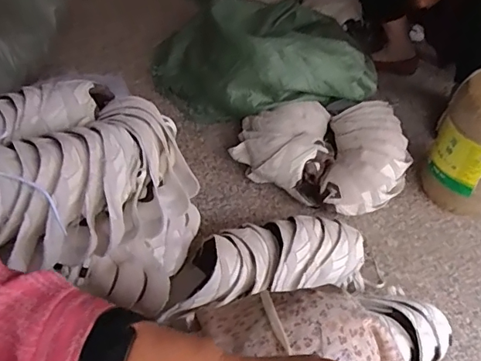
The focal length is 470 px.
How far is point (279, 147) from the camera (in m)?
1.082
